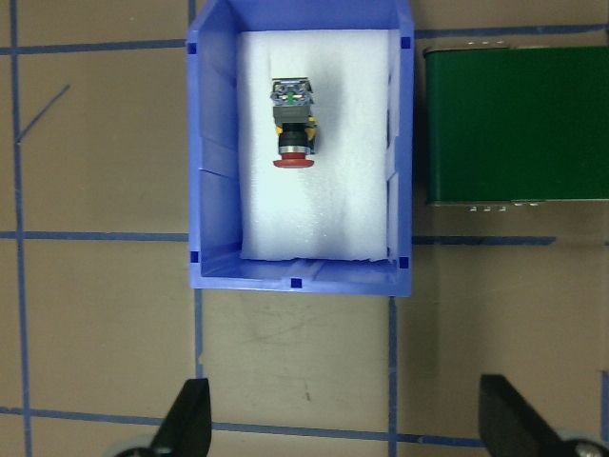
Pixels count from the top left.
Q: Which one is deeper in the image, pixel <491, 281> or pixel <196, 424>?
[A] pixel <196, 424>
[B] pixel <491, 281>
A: [B] pixel <491, 281>
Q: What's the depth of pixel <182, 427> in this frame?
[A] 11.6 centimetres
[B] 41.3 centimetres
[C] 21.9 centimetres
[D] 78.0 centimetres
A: [A] 11.6 centimetres
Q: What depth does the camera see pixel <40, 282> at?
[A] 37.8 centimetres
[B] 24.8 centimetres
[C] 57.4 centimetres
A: [C] 57.4 centimetres
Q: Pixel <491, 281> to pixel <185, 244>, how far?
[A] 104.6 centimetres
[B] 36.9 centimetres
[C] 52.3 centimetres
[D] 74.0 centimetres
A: [B] 36.9 centimetres
